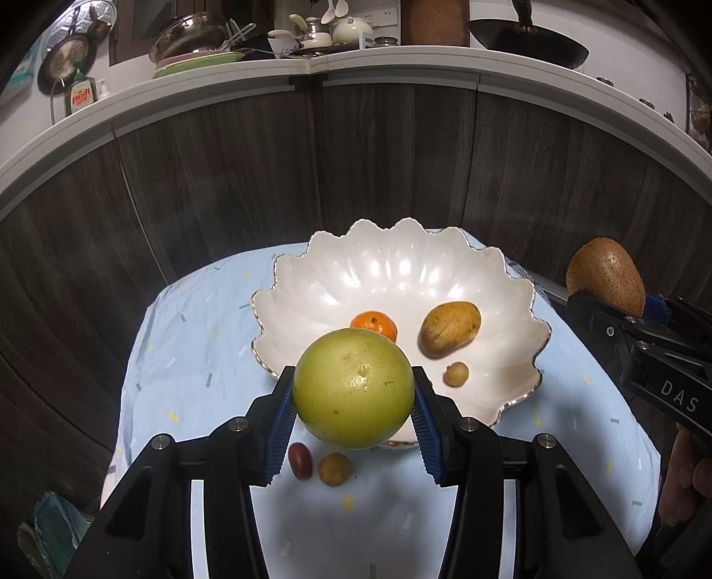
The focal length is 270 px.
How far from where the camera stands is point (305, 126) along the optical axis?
541 mm

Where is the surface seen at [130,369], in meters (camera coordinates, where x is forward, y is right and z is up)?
(0.245, -0.271, -0.081)

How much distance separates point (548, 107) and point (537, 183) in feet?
0.452

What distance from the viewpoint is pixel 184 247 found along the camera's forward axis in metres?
0.447

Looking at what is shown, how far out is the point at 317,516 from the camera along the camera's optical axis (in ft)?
0.534

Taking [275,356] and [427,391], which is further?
[275,356]

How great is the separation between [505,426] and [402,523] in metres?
0.128

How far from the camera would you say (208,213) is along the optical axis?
0.458m

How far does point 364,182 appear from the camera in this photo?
0.573 meters

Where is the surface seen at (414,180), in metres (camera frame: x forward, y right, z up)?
(0.498, 0.123, 0.245)

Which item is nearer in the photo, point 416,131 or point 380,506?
point 380,506

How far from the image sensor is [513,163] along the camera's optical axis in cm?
35.4

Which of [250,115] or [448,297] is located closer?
[448,297]

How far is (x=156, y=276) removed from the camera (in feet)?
1.361

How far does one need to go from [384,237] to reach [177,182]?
374mm

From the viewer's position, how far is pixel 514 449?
2.50 inches

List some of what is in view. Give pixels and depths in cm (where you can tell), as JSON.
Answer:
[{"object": "light blue tablecloth", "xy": [187, 338], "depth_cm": 29.0}, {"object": "wok", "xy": [529, 42]}, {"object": "green round fruit", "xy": [353, 389], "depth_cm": 8.3}, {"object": "small tan round fruit", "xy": [334, 468], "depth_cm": 17.8}]

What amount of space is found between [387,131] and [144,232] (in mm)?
494
